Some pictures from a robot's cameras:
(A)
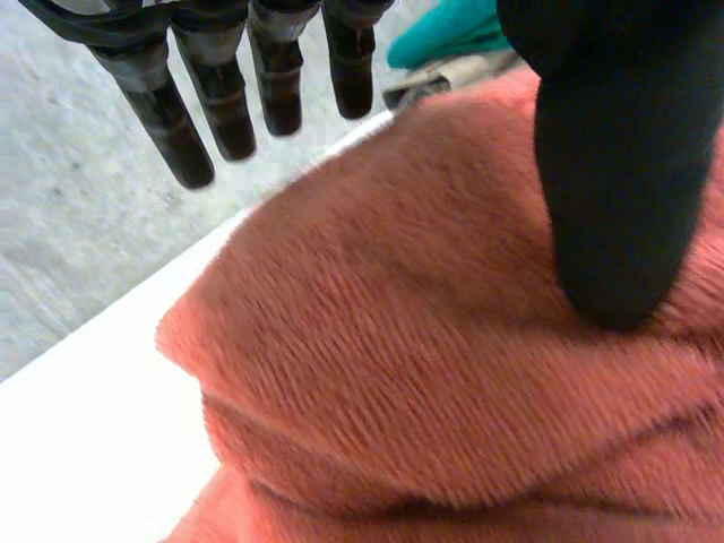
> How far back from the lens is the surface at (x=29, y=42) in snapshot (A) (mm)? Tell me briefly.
Maybe 522 millimeters.
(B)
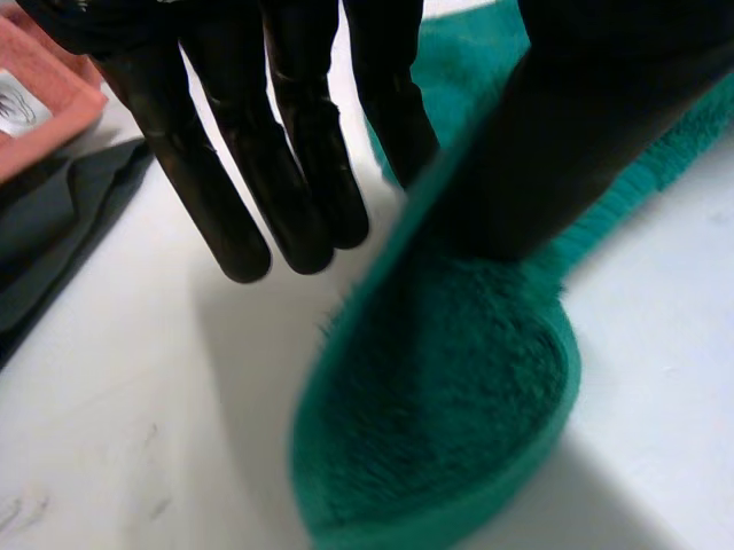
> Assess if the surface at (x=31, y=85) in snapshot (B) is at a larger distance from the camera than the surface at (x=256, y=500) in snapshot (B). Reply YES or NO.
YES
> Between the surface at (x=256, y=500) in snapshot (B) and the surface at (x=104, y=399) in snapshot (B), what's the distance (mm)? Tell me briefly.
Close to 71 millimeters.
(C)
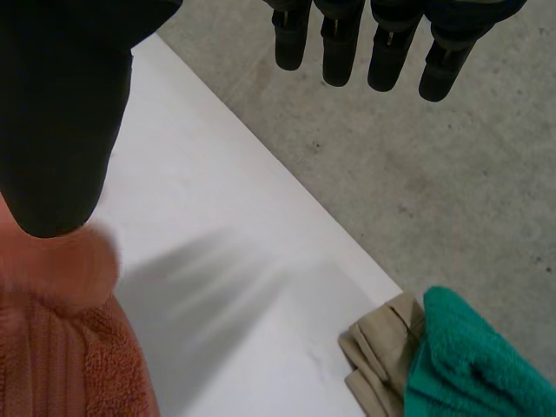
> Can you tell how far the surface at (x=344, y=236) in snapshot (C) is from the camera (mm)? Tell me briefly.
Somewhere near 646 millimeters.
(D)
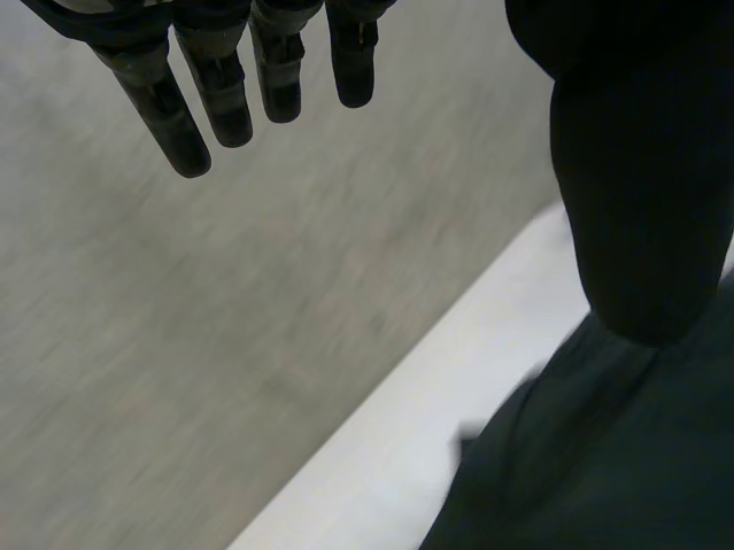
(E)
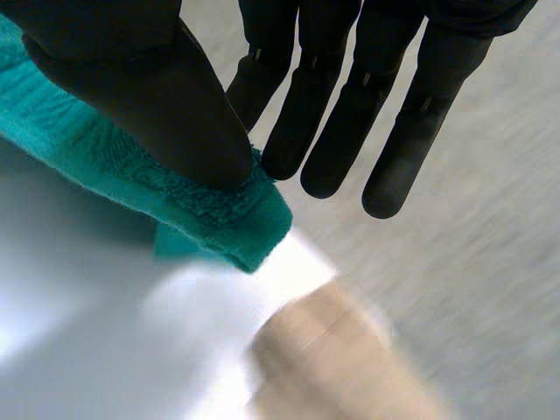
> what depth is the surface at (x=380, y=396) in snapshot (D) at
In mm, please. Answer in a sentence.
It's roughly 645 millimeters from the lens.
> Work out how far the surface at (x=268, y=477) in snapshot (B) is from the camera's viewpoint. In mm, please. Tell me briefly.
121 millimeters, roughly.
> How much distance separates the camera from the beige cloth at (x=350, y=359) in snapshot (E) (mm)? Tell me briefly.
Approximately 252 millimeters.
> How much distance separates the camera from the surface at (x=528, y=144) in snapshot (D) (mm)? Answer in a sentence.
The surface at (x=528, y=144) in snapshot (D) sits about 954 millimeters away.
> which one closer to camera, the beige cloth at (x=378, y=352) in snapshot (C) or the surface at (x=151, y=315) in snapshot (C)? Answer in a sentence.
It looks like the surface at (x=151, y=315) in snapshot (C) is nearer.
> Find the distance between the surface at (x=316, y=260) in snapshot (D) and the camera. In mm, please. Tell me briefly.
Somewhere near 683 millimeters.
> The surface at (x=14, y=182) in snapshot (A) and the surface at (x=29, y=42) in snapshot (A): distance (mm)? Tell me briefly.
About 168 millimeters apart.
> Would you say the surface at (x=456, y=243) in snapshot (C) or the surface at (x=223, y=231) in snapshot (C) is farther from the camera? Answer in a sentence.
The surface at (x=456, y=243) in snapshot (C) is further away.
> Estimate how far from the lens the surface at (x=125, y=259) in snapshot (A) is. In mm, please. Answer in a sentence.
The depth is 597 millimeters.
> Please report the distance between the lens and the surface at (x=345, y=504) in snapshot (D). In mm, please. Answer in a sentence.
It's roughly 461 millimeters from the lens.
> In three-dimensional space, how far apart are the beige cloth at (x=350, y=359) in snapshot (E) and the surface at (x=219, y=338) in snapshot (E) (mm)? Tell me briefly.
Estimated: 106 millimeters.
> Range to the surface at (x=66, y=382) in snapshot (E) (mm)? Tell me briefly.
180 millimeters from the camera.
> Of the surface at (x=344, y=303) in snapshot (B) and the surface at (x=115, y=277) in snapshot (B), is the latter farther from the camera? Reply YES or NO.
YES
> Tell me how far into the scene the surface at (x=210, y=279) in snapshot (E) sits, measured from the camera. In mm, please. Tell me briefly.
Roughly 333 millimeters from the viewpoint.
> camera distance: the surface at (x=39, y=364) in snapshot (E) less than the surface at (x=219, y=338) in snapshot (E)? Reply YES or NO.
YES
